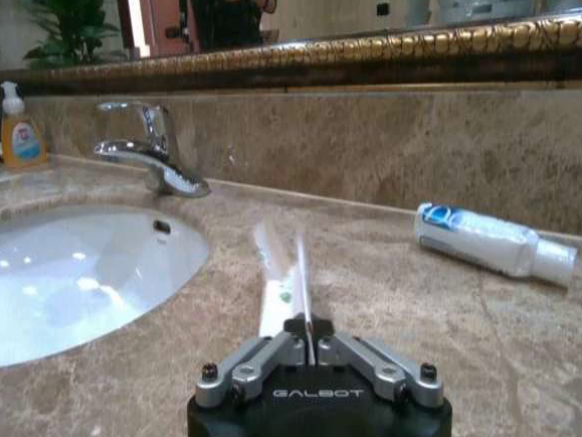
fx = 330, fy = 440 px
Q1. How far back is the spot at pixel (245, 259) relative to the white-and-blue tube near (488, 243), as seen by the camera?
A1. 7.3cm

Q2. How far back is the spot at pixel (326, 231) relative to the spot at pixel (475, 359), as seen by the camera?
A2. 18.5cm

Q3. How far back is the spot at pixel (528, 232) relative to the spot at pixel (571, 394), as seen by the camera?
A3. 9.1cm

Q4. How far back is the spot at pixel (135, 241) relative to the spot at pixel (221, 335), as seen by the camera?
A4. 24.5cm

Q5. Compute the norm of the vector from the white-and-blue tube near (488, 243) to the spot at pixel (245, 259).
A5. 24.1cm

Q6. What's the distance between the spot at pixel (221, 335) and the spot at pixel (135, 241)?
A6. 31.2cm

